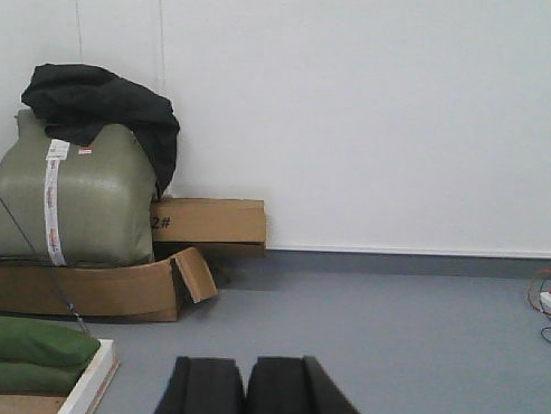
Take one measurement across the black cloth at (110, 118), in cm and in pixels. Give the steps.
Physical span ≈ 59.7 cm
Edge pixels: (31, 77), (176, 153)
Apparent span = sqrt((176 - 31)^2 + (153 - 77)^2) = 164 px
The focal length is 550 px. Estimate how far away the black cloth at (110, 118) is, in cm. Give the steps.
Distance = focal length * physical span / apparent span = 550 * 59.7 / 164 = 200.2 cm
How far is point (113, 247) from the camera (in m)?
1.907
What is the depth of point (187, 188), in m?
2.433
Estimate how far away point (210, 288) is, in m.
2.162
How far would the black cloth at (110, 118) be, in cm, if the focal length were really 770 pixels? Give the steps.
Distance = focal length * physical span / apparent span = 770 * 59.7 / 164 = 280.3 cm
